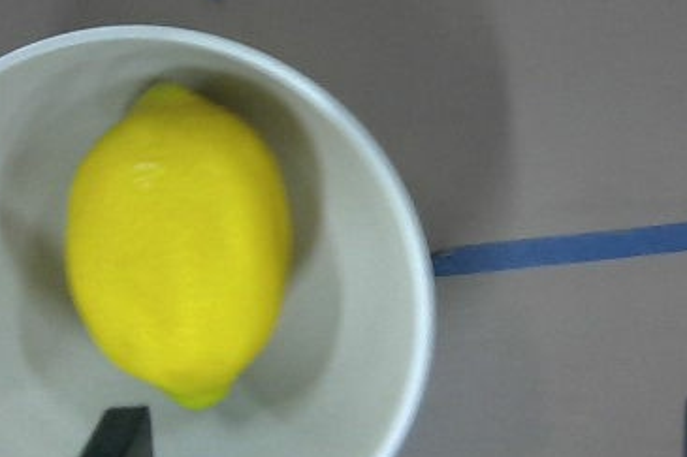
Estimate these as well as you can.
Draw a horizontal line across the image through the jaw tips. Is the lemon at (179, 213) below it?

no

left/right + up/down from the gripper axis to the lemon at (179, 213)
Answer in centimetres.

5.7 cm to the left / 2.0 cm up

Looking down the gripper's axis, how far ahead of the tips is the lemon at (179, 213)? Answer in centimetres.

7.7 cm

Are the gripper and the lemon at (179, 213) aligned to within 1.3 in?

no

